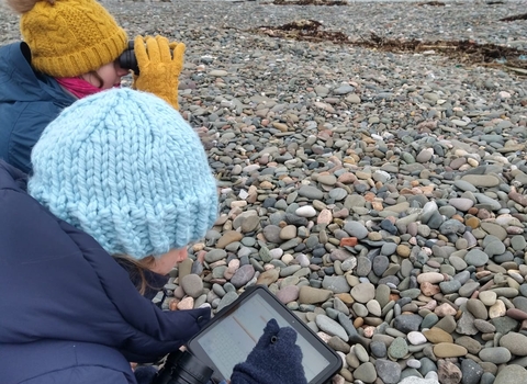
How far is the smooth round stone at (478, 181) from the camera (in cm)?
302.1
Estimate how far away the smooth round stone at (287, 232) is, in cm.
265.8
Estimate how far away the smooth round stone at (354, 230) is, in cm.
257.7
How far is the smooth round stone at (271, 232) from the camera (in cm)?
268.6
